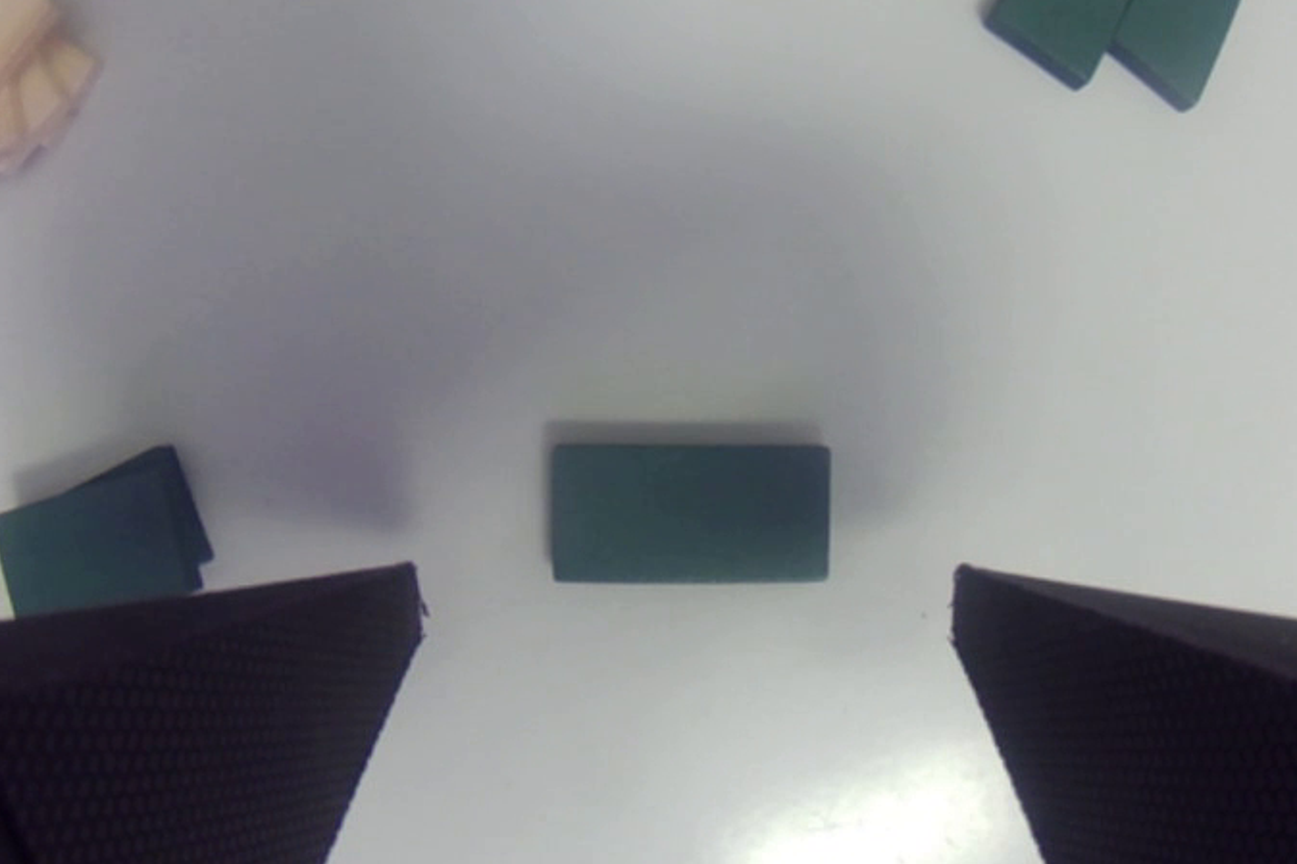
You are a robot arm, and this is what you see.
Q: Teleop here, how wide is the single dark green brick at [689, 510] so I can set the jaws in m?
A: 0.021
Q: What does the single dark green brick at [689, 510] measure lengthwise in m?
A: 0.042
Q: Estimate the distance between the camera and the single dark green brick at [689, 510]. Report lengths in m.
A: 0.132
